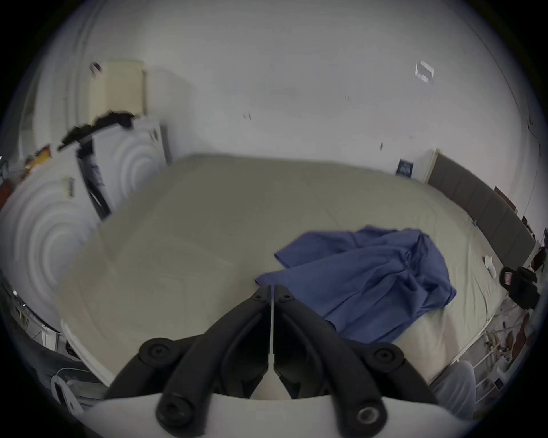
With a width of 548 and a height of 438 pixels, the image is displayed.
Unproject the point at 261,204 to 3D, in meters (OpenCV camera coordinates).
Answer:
(-0.041, -0.048, 0.514)

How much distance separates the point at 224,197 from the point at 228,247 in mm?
233

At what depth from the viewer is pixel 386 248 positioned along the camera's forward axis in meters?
0.317

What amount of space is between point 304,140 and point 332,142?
0.638ft

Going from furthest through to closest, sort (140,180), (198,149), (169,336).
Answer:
(198,149) → (140,180) → (169,336)

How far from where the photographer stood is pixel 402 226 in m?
0.466

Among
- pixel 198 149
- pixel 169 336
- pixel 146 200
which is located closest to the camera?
pixel 169 336

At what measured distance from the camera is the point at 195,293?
26.7cm

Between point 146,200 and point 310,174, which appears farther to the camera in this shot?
point 310,174

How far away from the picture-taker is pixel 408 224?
1.575 ft

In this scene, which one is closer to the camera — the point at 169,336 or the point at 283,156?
the point at 169,336

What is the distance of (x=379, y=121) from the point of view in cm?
84.3

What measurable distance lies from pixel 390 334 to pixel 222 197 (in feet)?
1.969

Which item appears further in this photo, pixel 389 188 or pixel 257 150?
pixel 257 150

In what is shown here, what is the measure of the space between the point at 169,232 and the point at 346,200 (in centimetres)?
60.6

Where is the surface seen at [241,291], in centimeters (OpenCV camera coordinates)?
(-6.2, 13.5, 28.2)

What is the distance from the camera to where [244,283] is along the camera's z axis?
11.64 inches

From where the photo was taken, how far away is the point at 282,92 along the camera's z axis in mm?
803

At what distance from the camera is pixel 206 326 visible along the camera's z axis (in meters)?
0.220

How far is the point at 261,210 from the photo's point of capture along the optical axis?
49.2 centimetres

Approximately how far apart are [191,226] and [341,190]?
1.903 feet

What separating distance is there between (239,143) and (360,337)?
114.5cm

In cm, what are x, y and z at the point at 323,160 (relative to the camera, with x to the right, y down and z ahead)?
(34.3, -41.4, 105.6)
